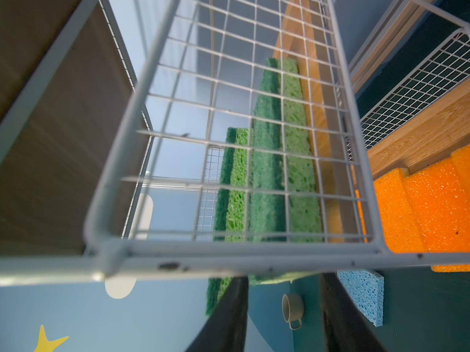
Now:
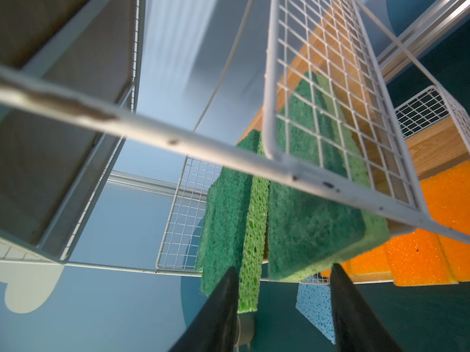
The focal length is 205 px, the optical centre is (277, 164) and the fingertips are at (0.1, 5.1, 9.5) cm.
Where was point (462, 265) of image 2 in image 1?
out of view
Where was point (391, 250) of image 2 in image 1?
[426, 233]
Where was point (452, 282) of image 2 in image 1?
out of view
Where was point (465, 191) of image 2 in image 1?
out of view
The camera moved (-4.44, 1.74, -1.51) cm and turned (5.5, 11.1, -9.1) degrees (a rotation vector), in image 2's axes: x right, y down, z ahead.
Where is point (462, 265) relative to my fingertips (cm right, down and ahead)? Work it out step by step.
Match in image 1: out of view, so can't triangulate
Depth by eye: about 22.9 cm
Right of the camera: about 20.6 cm
Down from the camera: about 10.6 cm
Offset = (right, down, depth) - fingertips = (20.6, 10.6, 22.9) - (0.1, 5.1, 9.5) = (20.5, 5.5, 13.4) cm
Between the fingers? no
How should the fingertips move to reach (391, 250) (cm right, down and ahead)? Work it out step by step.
Match in image 1: (426, 233)
Lens distortion: small
With the camera's turn undone = (426, 233) rotated by (-5.5, -11.1, 9.1) degrees = (364, 265)
Shift in x = 364 - 391 = -27 px
Pixels from centre = 364 - 277 = 87 px
Depth = (focal length * move right - pixels from centre * move ahead) / shift = (205 * (-4.44) - 87 * (-1.51)) / (-27) = (-910.2 - (-131.37)) / (-27) = -778.83 / (-27) = 28.8 cm
Right of the camera: about 16.0 cm
Down from the camera: about 11.4 cm
Offset = (right, down, depth) - fingertips = (16.0, 11.4, 28.8) - (0.1, 5.1, 9.5) = (15.9, 6.3, 19.3) cm
Between the fingers? no
